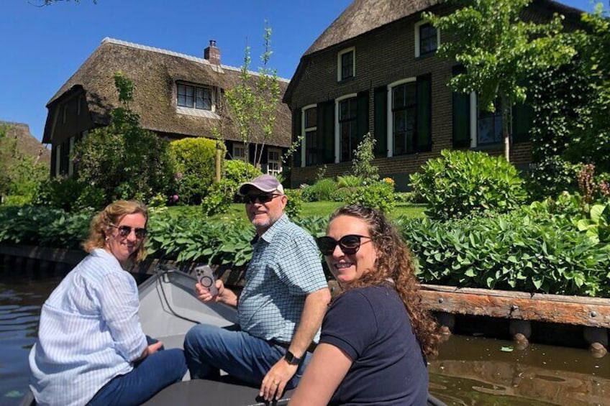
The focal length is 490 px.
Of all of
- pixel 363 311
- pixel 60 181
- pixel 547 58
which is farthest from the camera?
pixel 60 181

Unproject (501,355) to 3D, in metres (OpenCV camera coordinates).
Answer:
(2.01, 1.56, 5.00)

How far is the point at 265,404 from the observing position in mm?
2455

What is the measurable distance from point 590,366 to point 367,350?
4.05 metres

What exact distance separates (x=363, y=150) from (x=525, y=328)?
11063 millimetres

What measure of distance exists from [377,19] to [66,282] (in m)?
16.7

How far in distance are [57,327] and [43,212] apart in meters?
11.8

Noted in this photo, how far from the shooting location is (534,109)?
11461mm

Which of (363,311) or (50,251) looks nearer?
(363,311)

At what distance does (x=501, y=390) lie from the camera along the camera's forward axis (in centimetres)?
412

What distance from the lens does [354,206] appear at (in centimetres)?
207

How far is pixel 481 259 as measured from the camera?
18.0 feet

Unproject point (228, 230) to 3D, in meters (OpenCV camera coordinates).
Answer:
(-1.26, 0.45, 8.07)

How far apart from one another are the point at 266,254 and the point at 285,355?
569 mm

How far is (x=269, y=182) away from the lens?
3.13 meters

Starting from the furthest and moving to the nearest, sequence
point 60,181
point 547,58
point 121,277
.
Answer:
point 60,181, point 547,58, point 121,277

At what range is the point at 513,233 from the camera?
5566 mm

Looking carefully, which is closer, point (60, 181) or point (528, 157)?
point (528, 157)

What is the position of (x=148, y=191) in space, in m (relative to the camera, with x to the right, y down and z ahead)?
(-4.62, -0.34, 14.47)

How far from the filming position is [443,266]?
19.1 ft

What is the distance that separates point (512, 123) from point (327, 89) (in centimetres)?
824

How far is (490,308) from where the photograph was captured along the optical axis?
17.4ft
